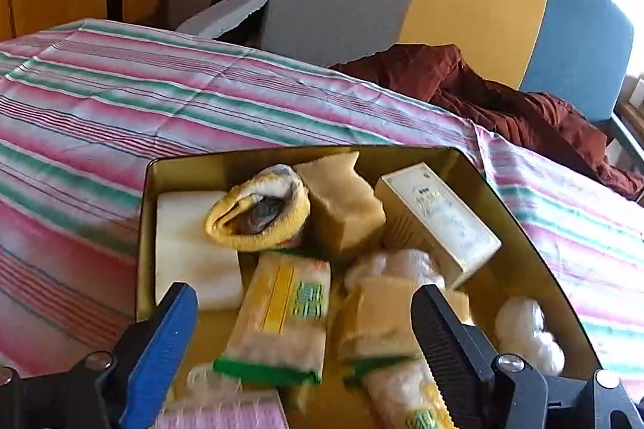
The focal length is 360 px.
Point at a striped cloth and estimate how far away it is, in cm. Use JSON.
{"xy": [26, 131], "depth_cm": 32.1}
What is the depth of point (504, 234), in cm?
26.9
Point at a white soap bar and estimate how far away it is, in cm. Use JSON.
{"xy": [188, 249], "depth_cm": 23.6}
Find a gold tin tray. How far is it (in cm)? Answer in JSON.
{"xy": [515, 261], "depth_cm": 25.8}
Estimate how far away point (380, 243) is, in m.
0.265
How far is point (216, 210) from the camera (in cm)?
21.3
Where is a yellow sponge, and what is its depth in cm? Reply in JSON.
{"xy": [343, 205], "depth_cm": 24.7}
